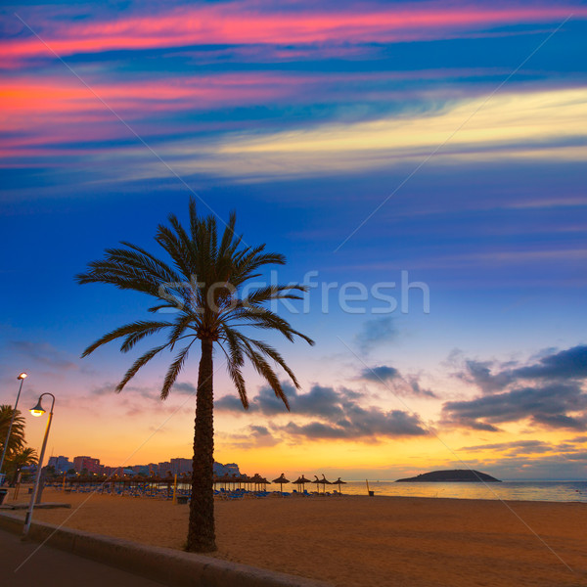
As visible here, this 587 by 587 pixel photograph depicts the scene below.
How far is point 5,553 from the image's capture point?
8.80 metres

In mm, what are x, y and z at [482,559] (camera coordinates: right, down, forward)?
(5143, 7217, 11453)

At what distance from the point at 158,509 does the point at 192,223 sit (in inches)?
797

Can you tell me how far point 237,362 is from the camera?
1364 cm

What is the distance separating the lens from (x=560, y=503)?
108 feet

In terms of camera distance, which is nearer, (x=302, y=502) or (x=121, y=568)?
(x=121, y=568)

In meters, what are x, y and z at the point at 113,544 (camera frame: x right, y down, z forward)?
(-3.26, 4.56, 7.65)

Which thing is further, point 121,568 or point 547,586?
point 547,586

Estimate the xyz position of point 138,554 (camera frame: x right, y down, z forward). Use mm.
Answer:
(-2589, 4354, 7039)

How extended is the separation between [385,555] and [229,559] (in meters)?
4.40

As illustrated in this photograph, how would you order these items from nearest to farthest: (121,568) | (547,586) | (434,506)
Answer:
(121,568) < (547,586) < (434,506)

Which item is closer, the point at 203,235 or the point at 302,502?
the point at 203,235

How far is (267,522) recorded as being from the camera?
19234mm

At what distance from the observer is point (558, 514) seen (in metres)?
24.0

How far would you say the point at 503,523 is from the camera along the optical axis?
19062 millimetres

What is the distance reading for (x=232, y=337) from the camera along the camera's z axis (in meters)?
12.8

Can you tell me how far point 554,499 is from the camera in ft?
227

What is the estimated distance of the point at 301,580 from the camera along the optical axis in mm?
5070

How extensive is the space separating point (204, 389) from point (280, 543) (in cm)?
586

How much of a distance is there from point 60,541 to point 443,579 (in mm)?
8302

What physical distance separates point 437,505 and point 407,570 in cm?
2337

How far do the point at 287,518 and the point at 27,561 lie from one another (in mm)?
15581

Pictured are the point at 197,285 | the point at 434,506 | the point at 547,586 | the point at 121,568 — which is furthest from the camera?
the point at 434,506
